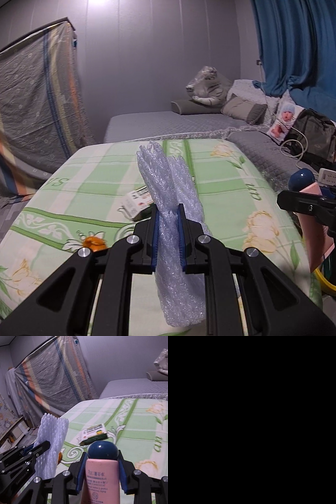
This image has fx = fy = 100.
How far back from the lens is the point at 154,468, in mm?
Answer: ~175 mm
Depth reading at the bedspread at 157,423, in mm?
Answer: ~297 mm
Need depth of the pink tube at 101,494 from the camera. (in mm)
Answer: ~69 mm
